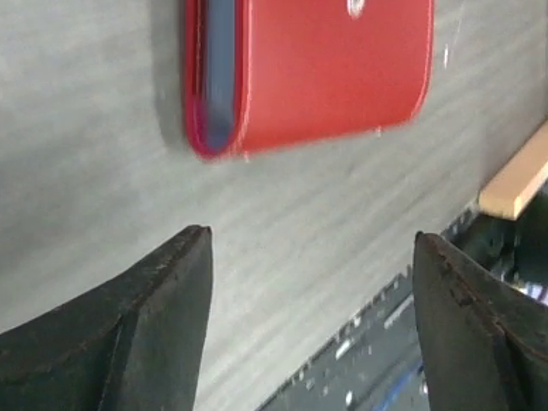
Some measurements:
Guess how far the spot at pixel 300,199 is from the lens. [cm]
about 23.3 cm

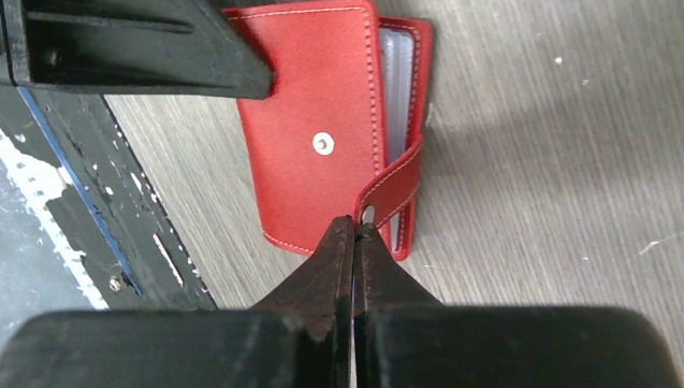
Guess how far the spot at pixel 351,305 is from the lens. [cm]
about 8.6 cm

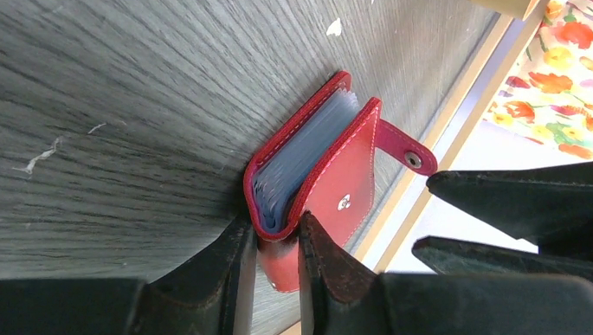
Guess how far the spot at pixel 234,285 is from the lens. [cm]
about 7.8 cm

